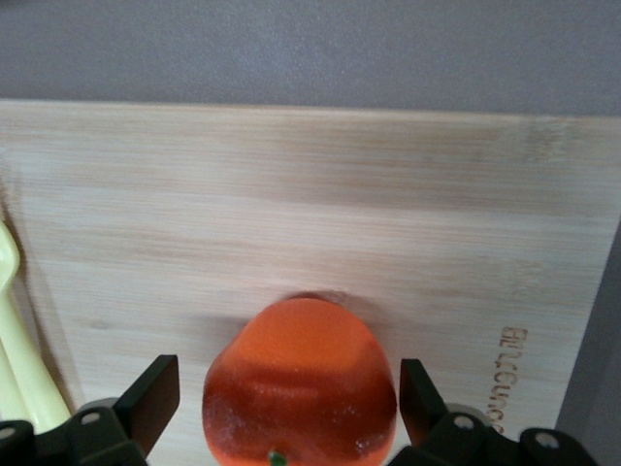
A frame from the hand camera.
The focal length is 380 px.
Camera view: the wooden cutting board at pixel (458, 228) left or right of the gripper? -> Should be right.
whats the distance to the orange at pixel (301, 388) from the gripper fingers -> 2 inches from the fingertips.
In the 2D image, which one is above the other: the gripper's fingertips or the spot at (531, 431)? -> In the 2D image, the gripper's fingertips are above the spot at (531, 431).
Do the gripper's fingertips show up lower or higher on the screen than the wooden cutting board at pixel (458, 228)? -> In the camera image, the gripper's fingertips appear lower than the wooden cutting board at pixel (458, 228).
